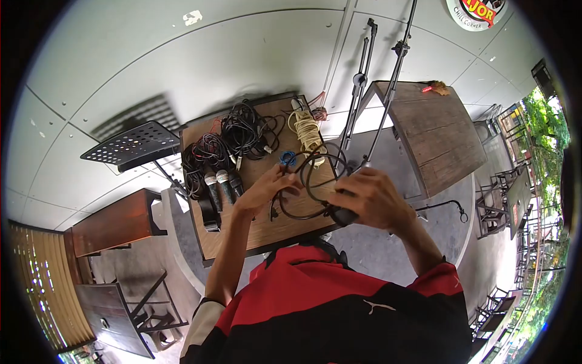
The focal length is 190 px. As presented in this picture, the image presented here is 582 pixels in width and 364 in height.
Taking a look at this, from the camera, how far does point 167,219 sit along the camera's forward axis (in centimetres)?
131.8

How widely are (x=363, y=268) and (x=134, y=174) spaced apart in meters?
1.89

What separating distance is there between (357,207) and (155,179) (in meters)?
1.61

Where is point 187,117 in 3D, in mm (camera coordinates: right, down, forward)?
(-473, -330, 708)

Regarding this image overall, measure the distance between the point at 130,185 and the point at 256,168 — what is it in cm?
124.5

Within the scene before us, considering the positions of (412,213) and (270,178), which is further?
(270,178)

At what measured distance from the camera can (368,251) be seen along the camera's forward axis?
53.86 inches

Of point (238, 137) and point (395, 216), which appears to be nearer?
point (395, 216)

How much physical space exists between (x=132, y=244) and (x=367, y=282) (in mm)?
2247

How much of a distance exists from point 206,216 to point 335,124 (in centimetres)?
111.9

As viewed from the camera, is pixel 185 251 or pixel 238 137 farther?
pixel 185 251

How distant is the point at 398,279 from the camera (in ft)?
4.67

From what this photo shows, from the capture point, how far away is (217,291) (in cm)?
31.9

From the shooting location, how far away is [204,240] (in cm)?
65.2

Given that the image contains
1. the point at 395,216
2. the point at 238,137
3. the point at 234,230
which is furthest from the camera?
the point at 238,137

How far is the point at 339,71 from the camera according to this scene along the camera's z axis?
0.74 meters

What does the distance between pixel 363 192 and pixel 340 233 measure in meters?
1.24

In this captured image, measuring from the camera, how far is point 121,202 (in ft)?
3.44

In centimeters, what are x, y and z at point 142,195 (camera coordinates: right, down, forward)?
(-117.2, 4.5, 113.0)

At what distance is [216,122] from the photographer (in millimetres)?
712

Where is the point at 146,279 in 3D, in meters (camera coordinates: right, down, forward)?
(-1.531, 0.952, 1.358)

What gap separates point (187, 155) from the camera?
70.2 cm

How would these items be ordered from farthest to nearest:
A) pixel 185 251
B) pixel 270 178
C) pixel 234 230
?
pixel 185 251 > pixel 270 178 > pixel 234 230
